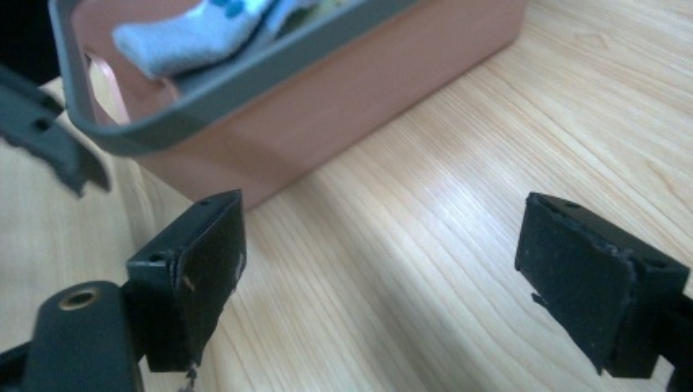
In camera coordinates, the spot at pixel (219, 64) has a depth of 20.1 centimeters.
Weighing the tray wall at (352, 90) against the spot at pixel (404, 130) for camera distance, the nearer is the tray wall at (352, 90).
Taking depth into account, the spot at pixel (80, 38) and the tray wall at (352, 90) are 17.7 centimeters apart.
